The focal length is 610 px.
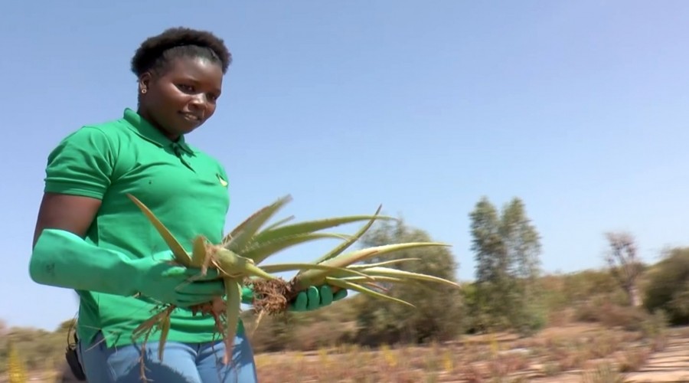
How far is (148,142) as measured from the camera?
5.68 ft

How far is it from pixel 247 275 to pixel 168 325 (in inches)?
11.7

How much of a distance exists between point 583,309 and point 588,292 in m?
3.90

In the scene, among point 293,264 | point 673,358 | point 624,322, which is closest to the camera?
point 293,264

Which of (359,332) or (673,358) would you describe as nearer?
(673,358)

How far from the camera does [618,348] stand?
889cm

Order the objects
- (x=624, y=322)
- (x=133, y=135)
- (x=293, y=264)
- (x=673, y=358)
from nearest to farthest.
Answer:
(x=293, y=264), (x=133, y=135), (x=673, y=358), (x=624, y=322)

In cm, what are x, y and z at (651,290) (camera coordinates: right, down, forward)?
(718, 232, 1423)

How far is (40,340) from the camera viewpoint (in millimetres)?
14266

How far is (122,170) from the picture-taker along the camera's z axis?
5.18 ft

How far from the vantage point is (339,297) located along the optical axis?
5.47ft

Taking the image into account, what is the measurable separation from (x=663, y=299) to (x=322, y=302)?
47.5 feet

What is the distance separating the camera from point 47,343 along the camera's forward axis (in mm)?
13664

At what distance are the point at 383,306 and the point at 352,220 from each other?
536 inches

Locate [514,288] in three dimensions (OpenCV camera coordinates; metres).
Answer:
(3.94, 2.24, 14.09)

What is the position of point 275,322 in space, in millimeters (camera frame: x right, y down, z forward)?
(-1656, 3155, 14727)

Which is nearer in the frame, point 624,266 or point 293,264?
point 293,264

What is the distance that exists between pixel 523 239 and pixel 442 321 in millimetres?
2721

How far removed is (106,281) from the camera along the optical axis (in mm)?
1333

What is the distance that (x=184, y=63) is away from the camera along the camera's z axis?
5.96ft

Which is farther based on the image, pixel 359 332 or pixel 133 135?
pixel 359 332

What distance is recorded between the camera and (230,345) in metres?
1.30

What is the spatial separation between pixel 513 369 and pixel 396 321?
685 centimetres
